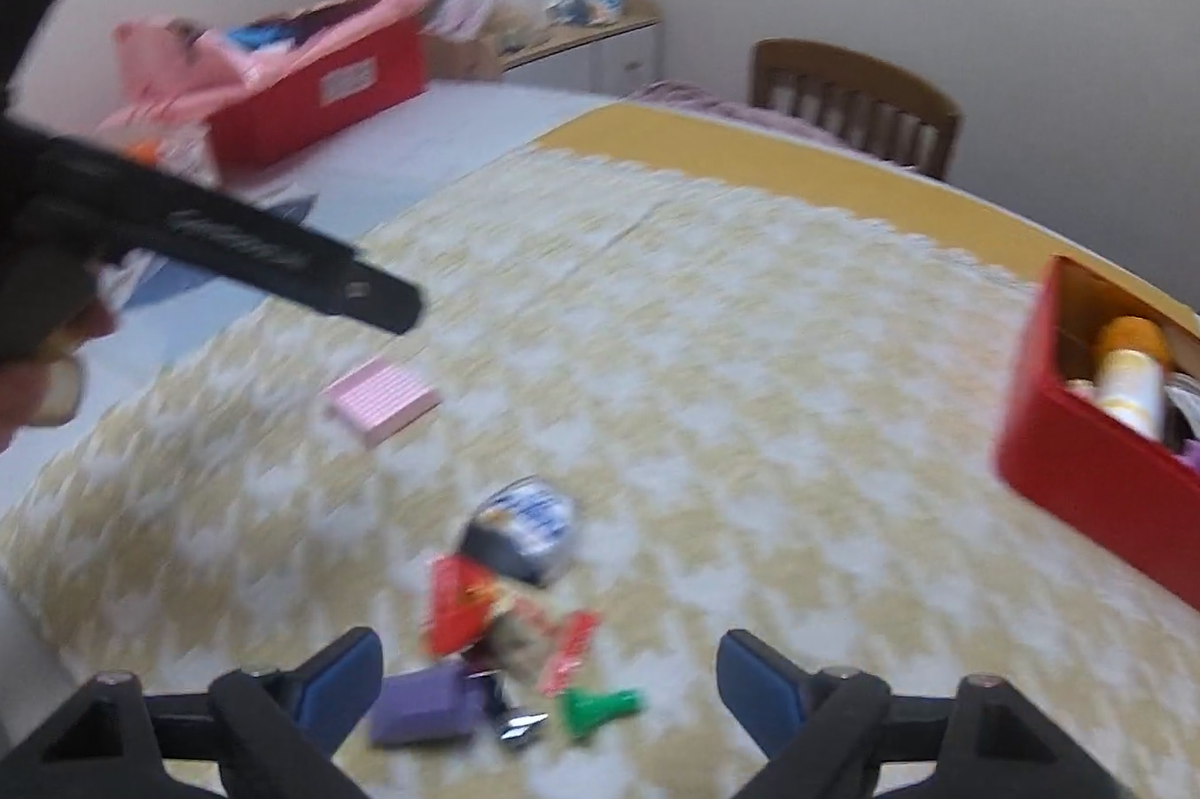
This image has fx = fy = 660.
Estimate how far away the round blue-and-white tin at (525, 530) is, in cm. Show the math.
Real size ≈ 3.9 cm
Edges: (478, 504), (570, 555)
Size in pixels = √((570 − 478)² + (555 − 504)²) = 105 px
Depth = focal length × real size / size in pixels = 660 × 3.9 / 105 = 24.5 cm
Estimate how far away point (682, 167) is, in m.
0.513
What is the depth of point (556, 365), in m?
0.332
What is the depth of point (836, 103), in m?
1.030
